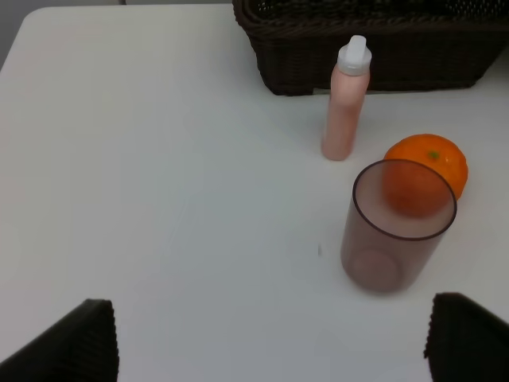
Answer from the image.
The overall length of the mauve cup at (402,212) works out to 10.5 centimetres.
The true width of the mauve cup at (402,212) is 6.4 centimetres.
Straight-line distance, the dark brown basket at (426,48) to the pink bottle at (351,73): 11.8 centimetres.
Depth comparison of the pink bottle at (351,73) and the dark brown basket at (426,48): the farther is the dark brown basket.
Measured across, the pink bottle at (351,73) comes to 2.9 centimetres.
